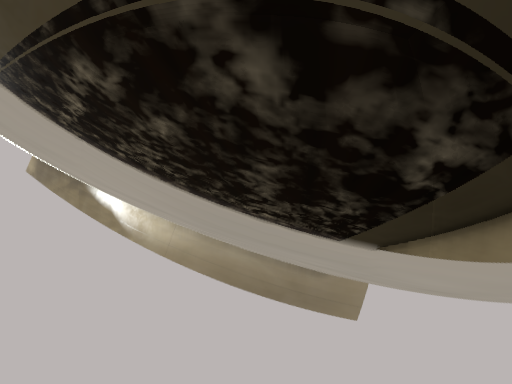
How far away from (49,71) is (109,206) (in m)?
1.492

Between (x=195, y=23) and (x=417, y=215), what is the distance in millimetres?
320

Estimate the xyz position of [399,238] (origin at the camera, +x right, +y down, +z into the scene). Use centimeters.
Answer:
(28.9, 9.4, 38.3)

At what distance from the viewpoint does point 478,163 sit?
11.3 cm

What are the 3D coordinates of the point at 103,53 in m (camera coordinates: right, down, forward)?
(-0.132, -0.119, 0.137)

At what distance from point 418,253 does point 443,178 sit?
0.843 ft

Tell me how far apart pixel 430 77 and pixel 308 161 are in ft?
0.496

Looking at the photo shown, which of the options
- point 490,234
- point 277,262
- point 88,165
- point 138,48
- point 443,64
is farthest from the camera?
point 277,262

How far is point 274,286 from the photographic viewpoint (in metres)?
1.139

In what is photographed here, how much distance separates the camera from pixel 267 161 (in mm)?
260

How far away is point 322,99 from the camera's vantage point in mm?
134

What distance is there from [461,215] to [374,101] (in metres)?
0.215

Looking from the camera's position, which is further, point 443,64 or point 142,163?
point 142,163

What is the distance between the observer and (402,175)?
7.08 inches

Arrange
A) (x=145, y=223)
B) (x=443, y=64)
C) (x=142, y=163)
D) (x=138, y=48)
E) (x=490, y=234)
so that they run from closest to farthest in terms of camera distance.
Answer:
(x=443, y=64) → (x=138, y=48) → (x=490, y=234) → (x=142, y=163) → (x=145, y=223)

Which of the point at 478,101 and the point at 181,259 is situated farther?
the point at 181,259

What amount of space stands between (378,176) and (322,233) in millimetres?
409

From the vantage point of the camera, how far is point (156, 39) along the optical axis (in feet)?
0.385

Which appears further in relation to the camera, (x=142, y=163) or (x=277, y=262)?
(x=277, y=262)

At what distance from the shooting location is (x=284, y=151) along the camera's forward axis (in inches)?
8.76

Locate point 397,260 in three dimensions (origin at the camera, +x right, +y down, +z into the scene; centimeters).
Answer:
(1.4, 0.7, 1.9)

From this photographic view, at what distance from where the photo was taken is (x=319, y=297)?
1092 mm

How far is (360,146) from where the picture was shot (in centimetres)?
16.7
